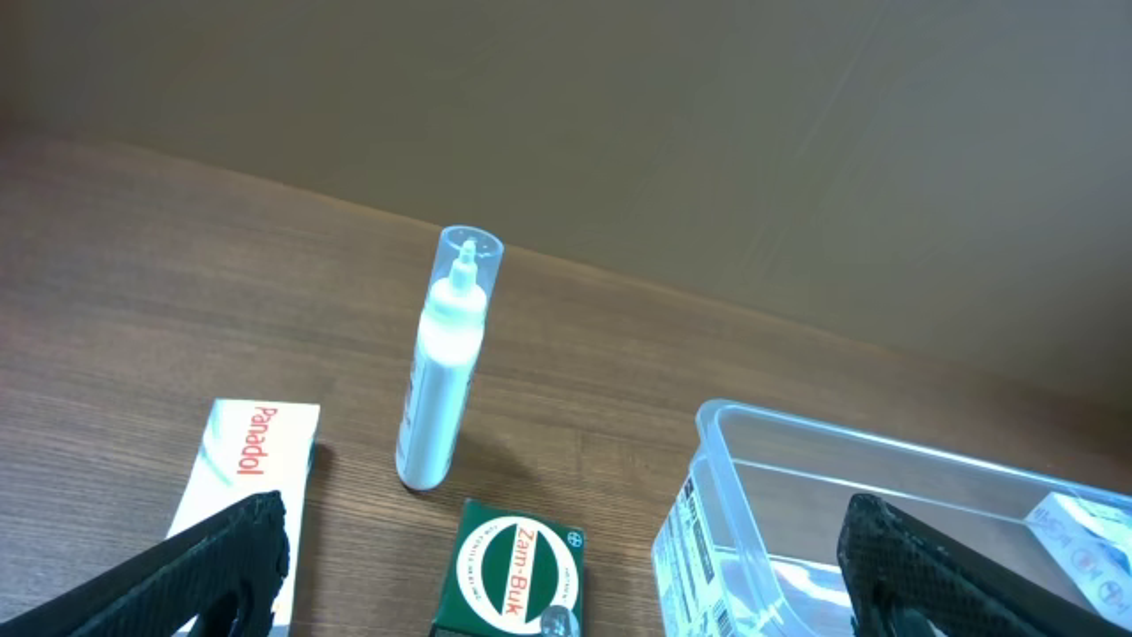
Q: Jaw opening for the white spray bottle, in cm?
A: Approximately 2.9 centimeters.
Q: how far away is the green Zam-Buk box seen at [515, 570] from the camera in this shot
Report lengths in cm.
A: Approximately 25.3 centimeters.
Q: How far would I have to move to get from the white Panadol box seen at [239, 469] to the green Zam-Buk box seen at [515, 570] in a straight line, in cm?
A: Approximately 12.8 centimeters.
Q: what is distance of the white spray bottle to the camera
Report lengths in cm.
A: Approximately 26.2 centimeters.
